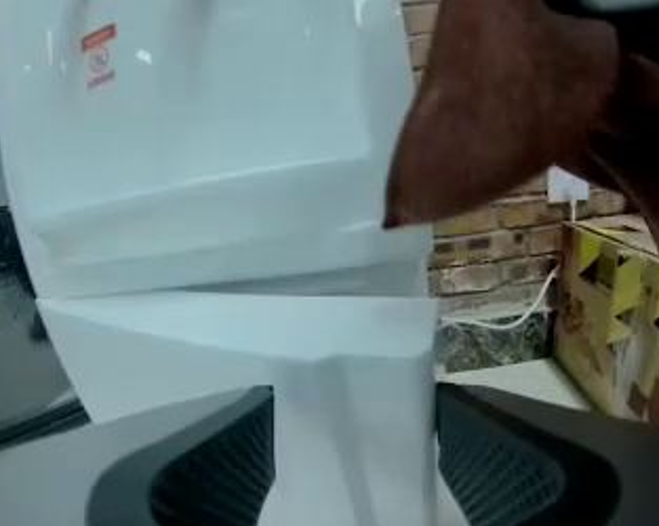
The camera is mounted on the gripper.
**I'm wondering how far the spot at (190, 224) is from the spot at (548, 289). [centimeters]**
Roughly 63.9 cm.

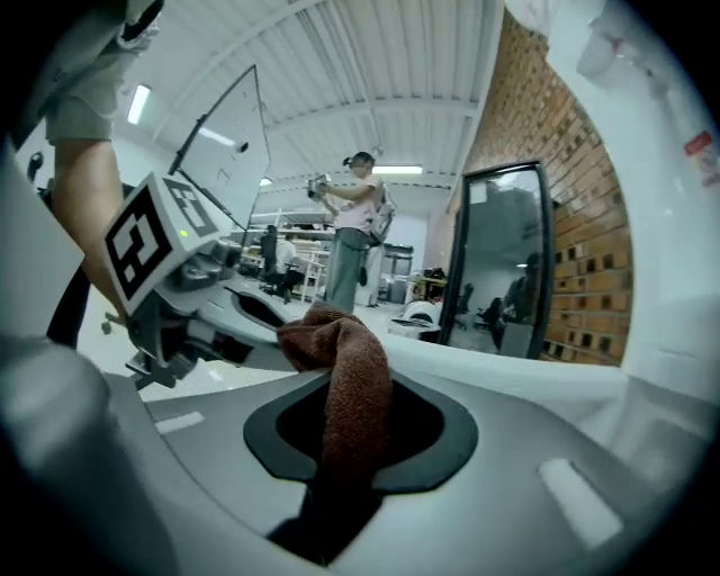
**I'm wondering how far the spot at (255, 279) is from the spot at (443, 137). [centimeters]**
Roughly 438.7 cm.

